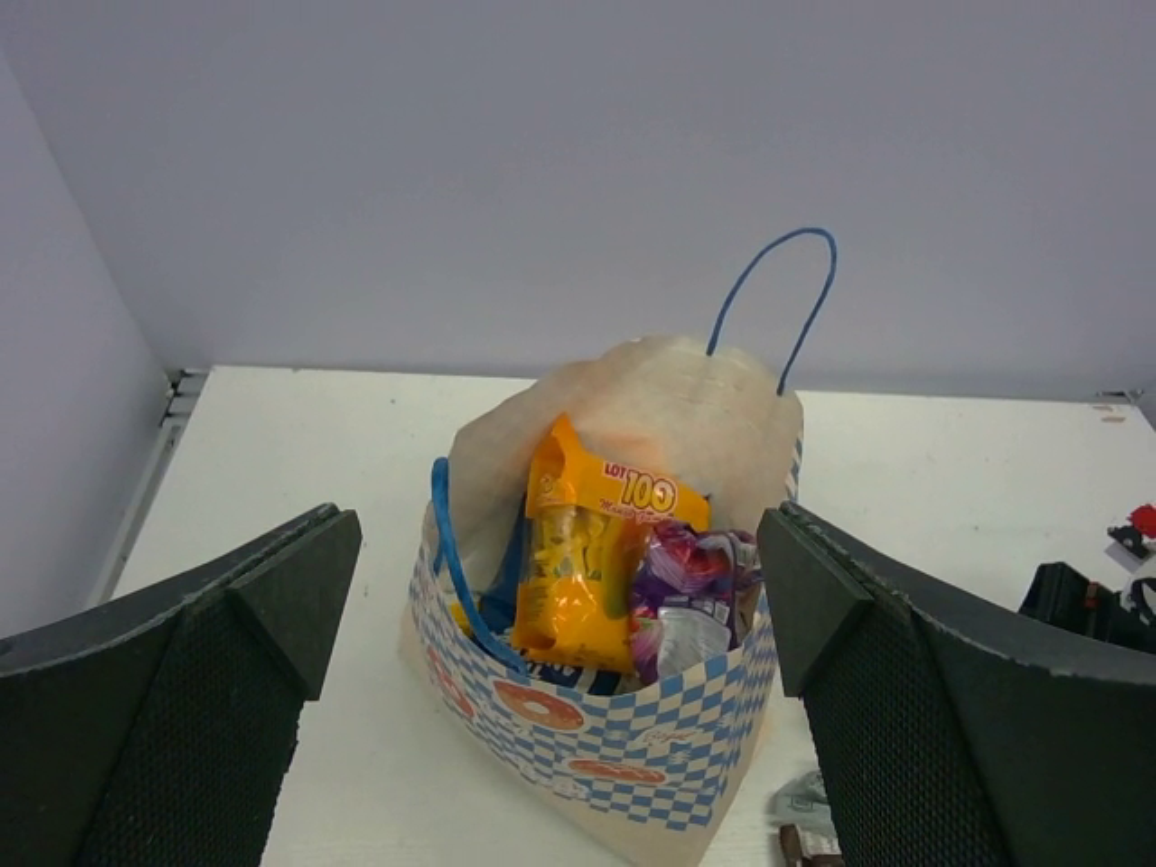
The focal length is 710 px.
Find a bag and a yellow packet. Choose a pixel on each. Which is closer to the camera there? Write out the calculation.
Bag: pixel (643, 766), depth ≈ 36.0 cm
Yellow packet: pixel (591, 506), depth ≈ 50.0 cm
Depths: 36.0 < 50.0
Closer to the camera: bag
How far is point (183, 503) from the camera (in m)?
0.661
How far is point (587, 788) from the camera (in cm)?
40.5
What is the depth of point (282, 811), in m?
0.504
